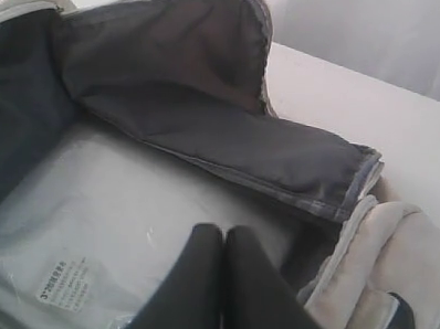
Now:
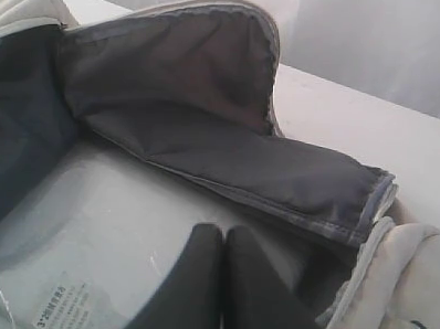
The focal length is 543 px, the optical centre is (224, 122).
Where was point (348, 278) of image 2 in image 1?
[331, 253]
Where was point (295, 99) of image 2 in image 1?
[287, 79]
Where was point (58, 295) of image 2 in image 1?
[59, 269]
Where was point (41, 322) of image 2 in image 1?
[44, 295]
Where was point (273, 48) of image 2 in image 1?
[265, 30]
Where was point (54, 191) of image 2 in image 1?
[54, 171]
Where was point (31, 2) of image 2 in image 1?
out of view
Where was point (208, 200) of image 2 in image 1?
[201, 179]
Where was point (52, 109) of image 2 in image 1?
[50, 92]
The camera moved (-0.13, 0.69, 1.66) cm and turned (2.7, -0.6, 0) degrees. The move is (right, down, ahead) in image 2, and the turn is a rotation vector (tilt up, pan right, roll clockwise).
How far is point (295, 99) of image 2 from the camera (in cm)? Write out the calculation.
Match in image 1: (287, 79)
Lens distortion: small
With the camera's turn undone = (287, 79) rotated by (-2.7, 0.6, 0) degrees = (293, 105)
Shift in y = 105 - 99 = 6 px, too small to triangulate
Depth by eye ~ 70.8 cm
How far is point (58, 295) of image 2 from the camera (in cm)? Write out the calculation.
Match in image 1: (59, 269)
Lens distortion: small
With the camera's turn undone = (59, 269) rotated by (-2.7, 0.6, 0) degrees = (63, 296)
Shift in x = 63 - 58 = 5 px, too small to triangulate
Depth by eye ~ 34.6 cm
